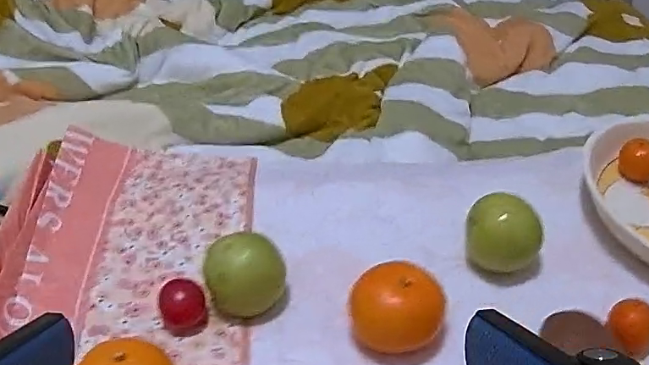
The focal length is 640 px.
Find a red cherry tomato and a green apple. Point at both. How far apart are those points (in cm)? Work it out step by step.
Red cherry tomato: pixel (180, 297), depth ≈ 38.8 cm
Green apple: pixel (504, 233), depth ≈ 39.5 cm
Gap in the image plane ≈ 21.3 cm
Depth gap = 39.5 − 38.8 = 0.7 cm
Total distance = √(gap in the image plane² + depth gap²) = √(21.3² + 0.7²) = 21.3 cm
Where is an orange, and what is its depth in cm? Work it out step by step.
Pixel: (396, 305)
Edges: (349, 307), (444, 307)
Span in the image = 444 − 349 = 95 px
Physical span ≈ 5.7 cm
Distance from the camera = focal length × physical span ÷ span in the image = 640 × 5.7 ÷ 95 = 38.4 cm
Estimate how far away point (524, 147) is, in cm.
85.3
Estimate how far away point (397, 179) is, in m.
0.511
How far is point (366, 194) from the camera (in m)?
0.495
